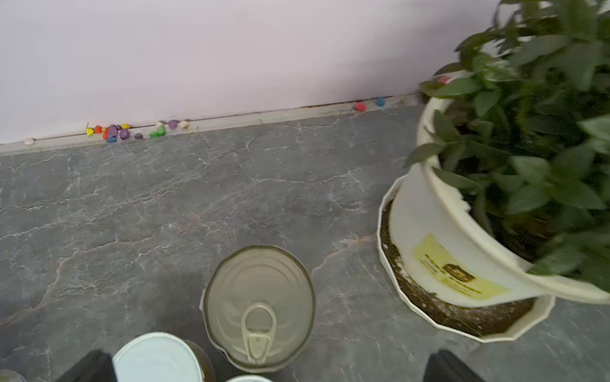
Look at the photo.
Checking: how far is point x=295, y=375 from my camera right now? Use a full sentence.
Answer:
The distance from the camera to point x=295, y=375 is 11.5 inches.
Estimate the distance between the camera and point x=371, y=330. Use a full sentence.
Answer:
The z-distance from the camera to point x=371, y=330 is 12.4 inches.
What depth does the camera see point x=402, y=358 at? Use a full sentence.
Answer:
The estimated depth of point x=402, y=358 from the camera is 12.2 inches.
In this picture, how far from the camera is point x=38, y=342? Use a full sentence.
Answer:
By my estimate, point x=38, y=342 is 11.0 inches from the camera.
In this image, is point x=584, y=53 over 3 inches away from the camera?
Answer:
Yes.
